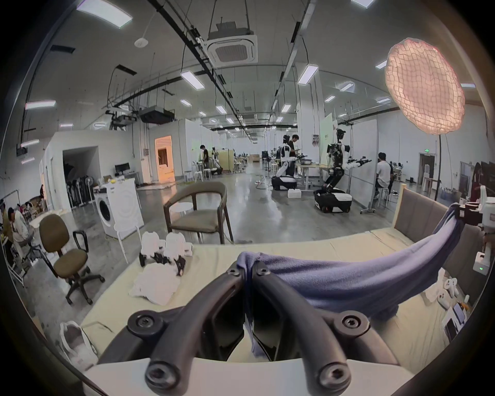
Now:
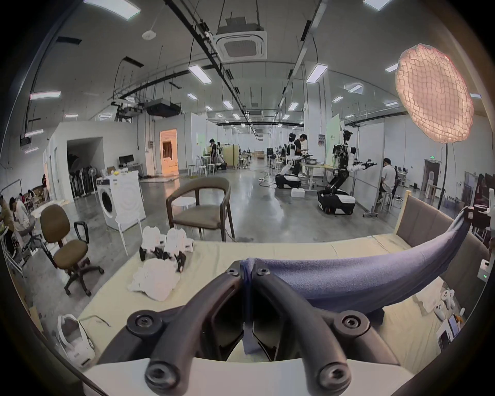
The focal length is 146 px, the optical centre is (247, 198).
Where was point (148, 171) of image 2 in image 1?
[144, 179]
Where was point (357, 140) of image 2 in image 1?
[351, 138]
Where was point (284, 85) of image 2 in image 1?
[276, 88]
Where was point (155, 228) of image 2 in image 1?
[154, 233]
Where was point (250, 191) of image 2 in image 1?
[247, 194]
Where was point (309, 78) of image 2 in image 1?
[300, 79]
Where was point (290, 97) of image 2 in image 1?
[283, 99]
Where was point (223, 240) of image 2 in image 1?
[222, 243]
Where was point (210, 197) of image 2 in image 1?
[207, 202]
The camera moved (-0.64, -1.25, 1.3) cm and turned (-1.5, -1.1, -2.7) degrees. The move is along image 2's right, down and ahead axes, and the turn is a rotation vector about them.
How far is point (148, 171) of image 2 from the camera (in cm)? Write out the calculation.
Match in image 1: (144, 179)
Lens distortion: too large to triangulate
Estimated depth ≈ 603.7 cm
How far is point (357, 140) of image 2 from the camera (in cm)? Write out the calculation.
Match in image 1: (351, 138)
Lens distortion: too large to triangulate
Estimated depth ≈ 255.9 cm
